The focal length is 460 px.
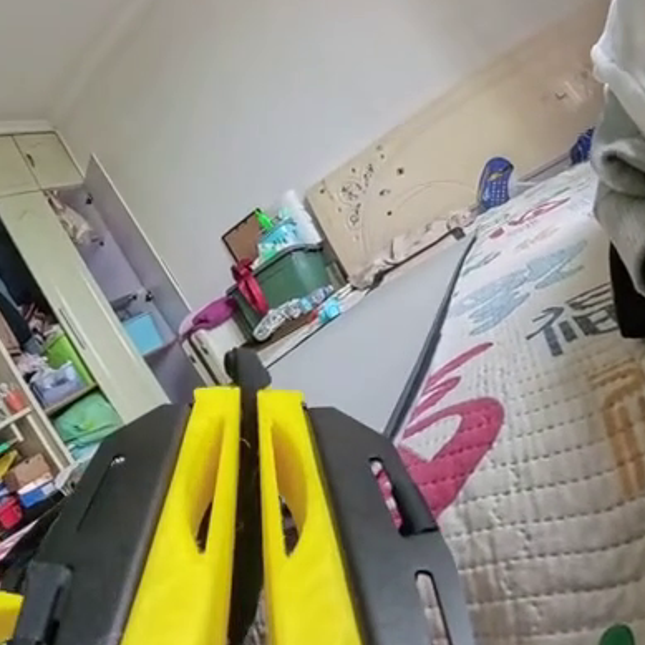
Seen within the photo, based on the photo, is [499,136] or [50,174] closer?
[499,136]

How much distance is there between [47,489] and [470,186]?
3.982m

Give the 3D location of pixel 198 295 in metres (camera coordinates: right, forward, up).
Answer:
(-1.238, 4.596, 0.287)

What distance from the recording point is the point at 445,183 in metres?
3.442

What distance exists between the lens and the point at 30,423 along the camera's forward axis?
328.3 centimetres

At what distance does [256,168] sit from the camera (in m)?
4.080

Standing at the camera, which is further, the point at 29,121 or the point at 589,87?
the point at 29,121

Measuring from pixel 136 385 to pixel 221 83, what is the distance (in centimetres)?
295.4

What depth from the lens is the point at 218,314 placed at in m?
3.934

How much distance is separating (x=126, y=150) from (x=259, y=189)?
1.682m

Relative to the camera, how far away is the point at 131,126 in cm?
445.9

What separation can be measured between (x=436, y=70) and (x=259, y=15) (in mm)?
1629

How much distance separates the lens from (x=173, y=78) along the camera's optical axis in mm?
4160

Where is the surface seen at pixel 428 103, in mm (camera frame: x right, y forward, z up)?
(835, 3380, 1653)

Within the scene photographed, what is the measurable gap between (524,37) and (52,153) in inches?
188.48

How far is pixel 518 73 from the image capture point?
9.913 ft

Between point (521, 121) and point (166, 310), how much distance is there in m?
3.768

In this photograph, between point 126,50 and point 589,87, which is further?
point 126,50

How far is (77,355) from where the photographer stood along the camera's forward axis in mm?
3884

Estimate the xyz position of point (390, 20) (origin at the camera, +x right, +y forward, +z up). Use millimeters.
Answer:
(603, 3311, 2348)

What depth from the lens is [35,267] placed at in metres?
3.887
